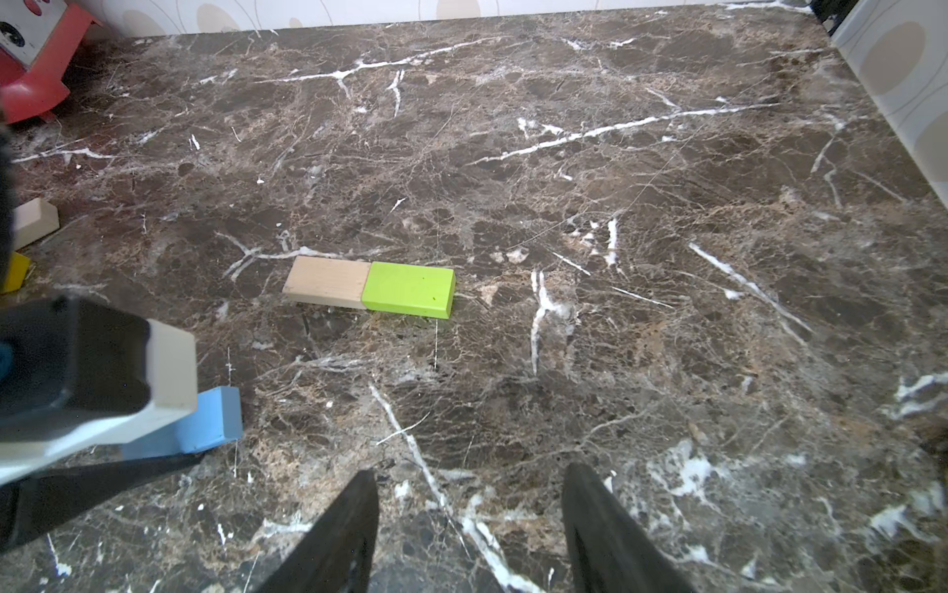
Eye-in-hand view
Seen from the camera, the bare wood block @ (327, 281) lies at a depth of 23cm.
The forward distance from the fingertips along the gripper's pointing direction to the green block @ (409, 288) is 14cm.
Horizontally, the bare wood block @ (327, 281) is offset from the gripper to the left.
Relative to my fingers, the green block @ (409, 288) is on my left.
